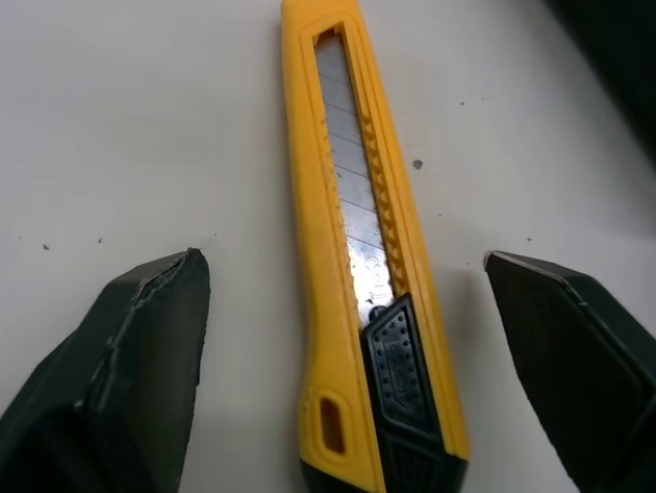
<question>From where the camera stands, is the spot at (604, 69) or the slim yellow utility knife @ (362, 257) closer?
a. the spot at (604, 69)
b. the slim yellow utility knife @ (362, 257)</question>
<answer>b</answer>
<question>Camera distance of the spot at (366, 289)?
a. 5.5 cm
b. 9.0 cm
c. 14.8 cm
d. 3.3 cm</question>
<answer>b</answer>
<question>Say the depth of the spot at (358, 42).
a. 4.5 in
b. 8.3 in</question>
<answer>a</answer>
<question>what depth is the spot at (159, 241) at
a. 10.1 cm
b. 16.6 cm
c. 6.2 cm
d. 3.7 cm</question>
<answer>a</answer>
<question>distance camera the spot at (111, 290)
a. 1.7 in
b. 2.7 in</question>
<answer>b</answer>
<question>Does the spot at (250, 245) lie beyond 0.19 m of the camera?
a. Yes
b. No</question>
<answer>b</answer>
